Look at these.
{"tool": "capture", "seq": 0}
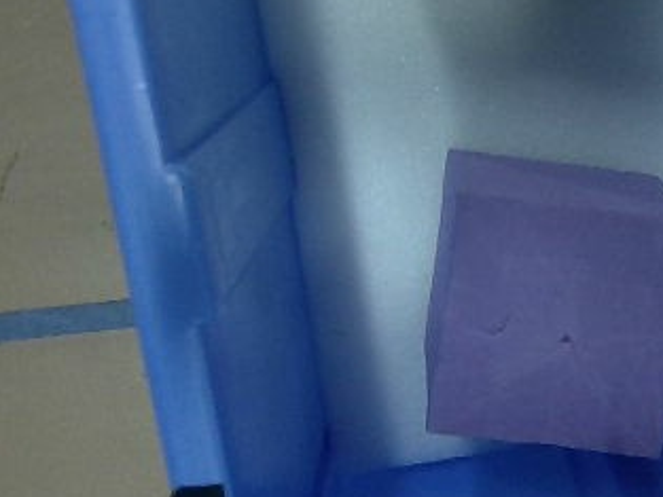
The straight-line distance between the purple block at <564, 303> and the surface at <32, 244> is 7.4 inches.
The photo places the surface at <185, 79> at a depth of 7.9 inches.
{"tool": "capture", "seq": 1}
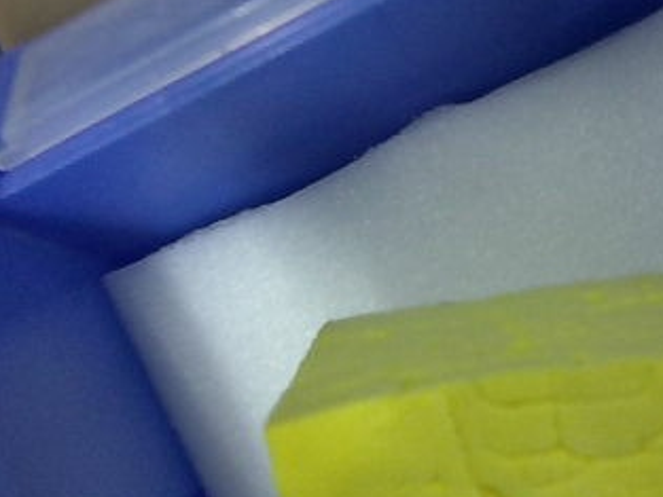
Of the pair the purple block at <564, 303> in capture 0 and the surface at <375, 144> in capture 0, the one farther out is the surface at <375, 144> in capture 0.
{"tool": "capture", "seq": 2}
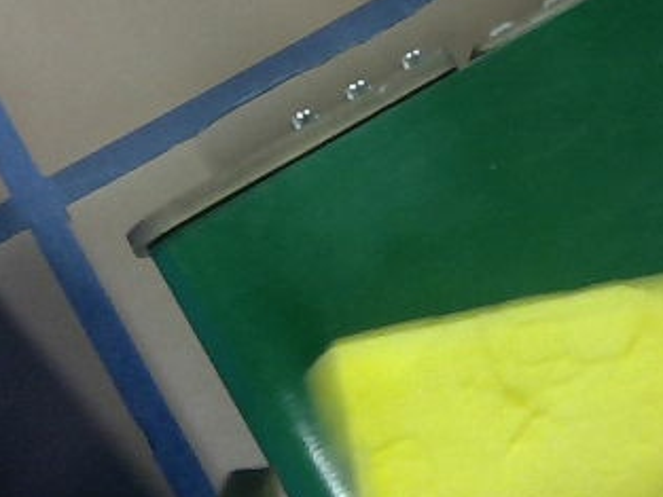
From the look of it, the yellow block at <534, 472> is 7.1 inches from the camera.
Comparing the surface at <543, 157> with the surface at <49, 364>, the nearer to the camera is the surface at <543, 157>.
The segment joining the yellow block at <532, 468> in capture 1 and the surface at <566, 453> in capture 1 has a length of 0.2 inches.
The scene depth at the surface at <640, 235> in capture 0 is 8.5 inches.
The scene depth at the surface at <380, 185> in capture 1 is 9.5 inches.
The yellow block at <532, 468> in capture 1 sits 5.0 inches from the camera.
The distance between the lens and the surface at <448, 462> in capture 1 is 5.0 inches.
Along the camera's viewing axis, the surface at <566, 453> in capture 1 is 5.0 inches out.
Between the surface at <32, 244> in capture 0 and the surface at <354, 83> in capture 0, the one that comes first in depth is the surface at <354, 83> in capture 0.
